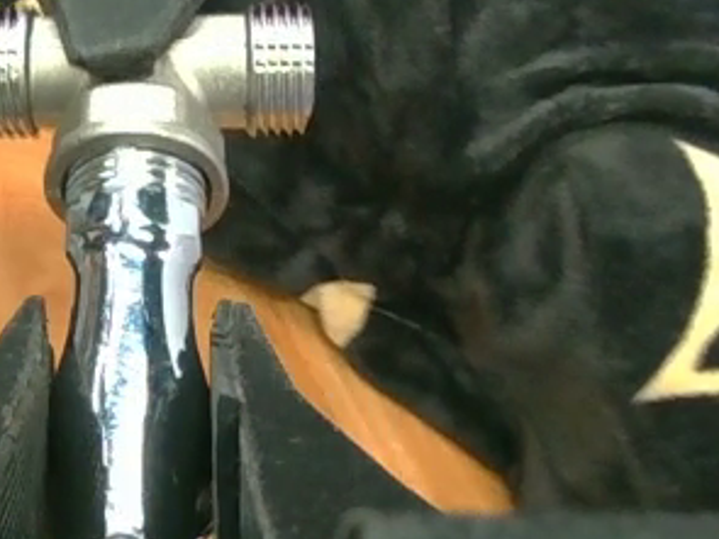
The distance between the camera and the surface at column 666, row 167 comes out to 44.3 centimeters.
A string stretched from the surface at column 539, row 306 to the surface at column 140, row 342 would measure 35.1 centimeters.
Between the surface at column 140, row 342 and the surface at column 571, row 452, the lens is nearest to the surface at column 140, row 342.
The surface at column 625, row 71 and the surface at column 578, row 59 sit about 1.9 centimeters from each other.
The distance from the camera to the surface at column 539, row 306 is 46.0 centimeters.
Looking through the camera, the surface at column 530, row 420 is about 49.1 centimeters away.
